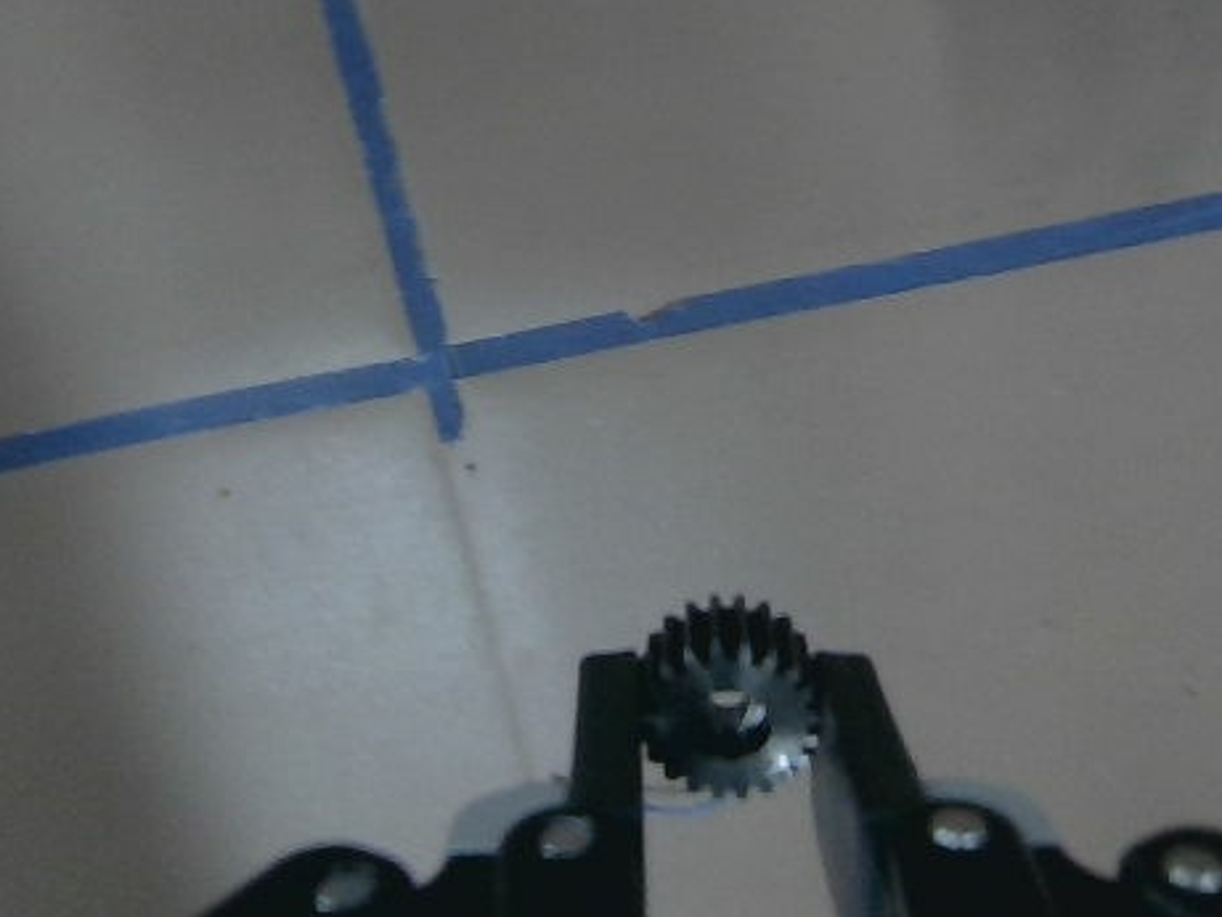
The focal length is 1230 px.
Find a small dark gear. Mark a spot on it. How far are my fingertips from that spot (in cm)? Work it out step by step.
Where the fingertips would meet: pixel (727, 741), depth ≈ 16.0 cm
Small dark gear: pixel (730, 724), depth ≈ 14.7 cm
Forward = object depth − fingertip depth = 14.7 − 16.0 = -1.3 cm
Right of the fingertips ≈ 0.0 cm
Down from the fingertips ≈ -0.7 cm
Distance = √(forward² + right² + down²) = √((-1.3)² + 0.0² + (-0.7)²) = 1.5 cm
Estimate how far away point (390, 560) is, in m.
0.337
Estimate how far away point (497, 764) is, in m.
0.350
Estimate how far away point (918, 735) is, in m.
0.344
